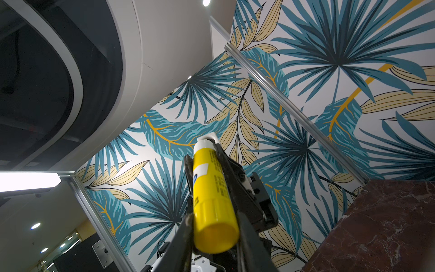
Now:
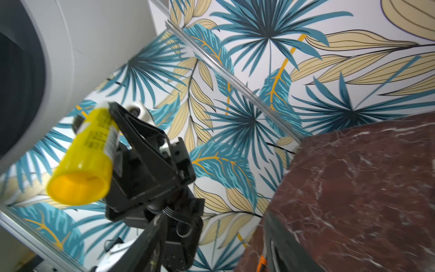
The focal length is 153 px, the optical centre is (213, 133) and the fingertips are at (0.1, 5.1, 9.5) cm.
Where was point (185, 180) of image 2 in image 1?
[267, 222]
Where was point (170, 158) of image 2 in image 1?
[255, 198]
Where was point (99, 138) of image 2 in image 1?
[222, 185]
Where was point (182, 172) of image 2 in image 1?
[264, 213]
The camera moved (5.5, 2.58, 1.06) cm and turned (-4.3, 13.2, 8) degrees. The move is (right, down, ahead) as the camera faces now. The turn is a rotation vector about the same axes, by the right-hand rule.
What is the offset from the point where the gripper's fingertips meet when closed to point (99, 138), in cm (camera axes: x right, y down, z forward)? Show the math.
Match in image 1: (222, 185)
Lens distortion: small
Corrected for the turn = (222, 185) rotated by (4.3, -13.2, -8) degrees = (193, 174)
Parallax in x = 193 - 99 = 94 px
Pixels from centre = 193 - 213 = -20 px
Depth = (focal length * move right - pixels from centre * move ahead) / parallax = (153 * 5.5 - (-20) * 1.06) / 94 = (841.5 - (-21.2)) / 94 = 862.7 / 94 = 9.2 cm
Right of the camera = (x - centre x) * depth / focal length = (99 - 213) * 9.2 / 153 = -6.9 cm
Down from the camera = (y - centre y) * depth / focal length = (138 - 133) * 9.2 / 153 = 0.3 cm
Offset = (right, down, depth) - fingertips = (-6.9, 0.3, 9.2) - (0.1, 5.1, 9.5) = (-7.0, -4.8, -0.3) cm
Between the fingers? no
